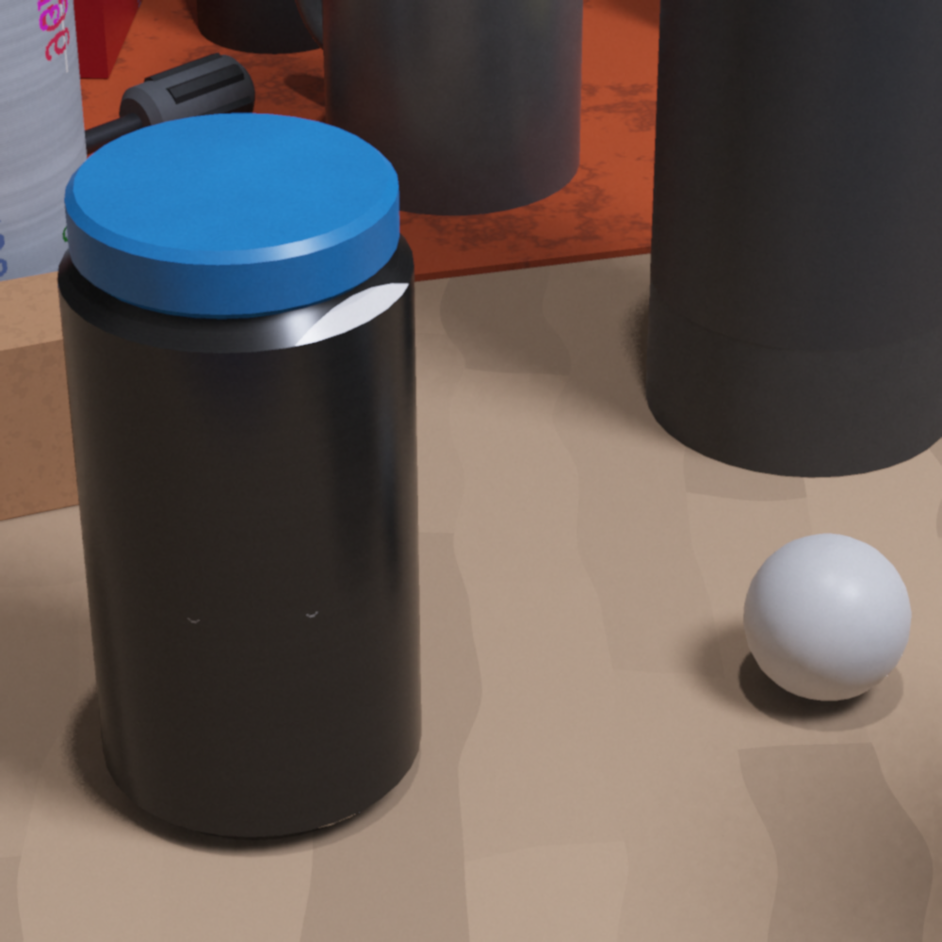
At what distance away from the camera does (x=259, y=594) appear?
548mm

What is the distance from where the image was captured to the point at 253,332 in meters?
0.519

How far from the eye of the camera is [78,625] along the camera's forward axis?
662 mm

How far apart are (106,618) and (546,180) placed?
0.330 meters

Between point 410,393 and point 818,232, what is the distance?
16.8cm

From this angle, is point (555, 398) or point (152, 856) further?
point (555, 398)

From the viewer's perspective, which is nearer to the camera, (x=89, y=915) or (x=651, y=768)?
(x=89, y=915)

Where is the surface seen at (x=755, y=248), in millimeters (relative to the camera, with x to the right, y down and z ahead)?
(74, -58, 687)

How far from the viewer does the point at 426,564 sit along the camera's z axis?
0.684 meters

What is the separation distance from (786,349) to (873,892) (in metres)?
0.176

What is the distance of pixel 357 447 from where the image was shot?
54.1 cm

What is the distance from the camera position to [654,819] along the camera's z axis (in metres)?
0.597

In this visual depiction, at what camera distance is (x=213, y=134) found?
55.6 cm

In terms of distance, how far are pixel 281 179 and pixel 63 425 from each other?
0.177 metres

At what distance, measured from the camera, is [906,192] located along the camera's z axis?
2.224 feet

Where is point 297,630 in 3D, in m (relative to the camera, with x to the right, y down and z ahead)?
(-0.037, 0.034, 0.555)

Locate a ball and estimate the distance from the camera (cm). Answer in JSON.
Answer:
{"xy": [827, 617], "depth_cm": 60.9}

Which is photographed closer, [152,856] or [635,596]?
[152,856]
